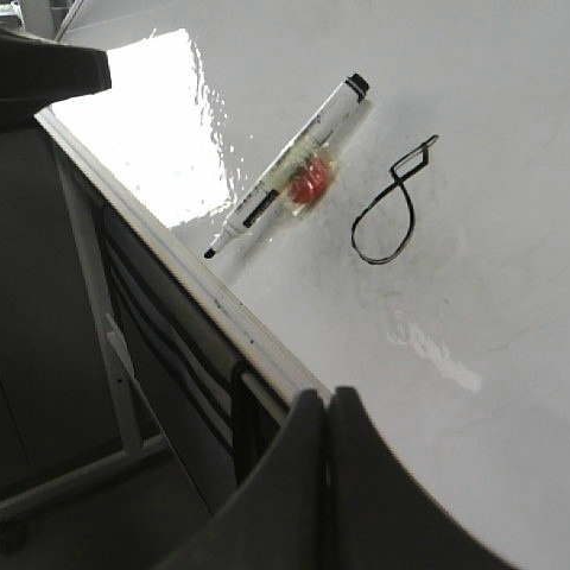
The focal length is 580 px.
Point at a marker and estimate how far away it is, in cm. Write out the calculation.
Pixel: (342, 101)
Edge pixels: (206, 258), (362, 79)
Size in the image = √((362 - 206)² + (258 - 79)²) = 237 px
True size ≈ 14.9 cm
Depth = focal length × true size / size in the image = 580 × 14.9 / 237 = 36.5 cm
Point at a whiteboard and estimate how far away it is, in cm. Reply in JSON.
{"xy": [519, 355], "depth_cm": 23.3}
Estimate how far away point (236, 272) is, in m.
0.374
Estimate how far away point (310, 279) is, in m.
0.326
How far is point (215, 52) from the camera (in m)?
0.507
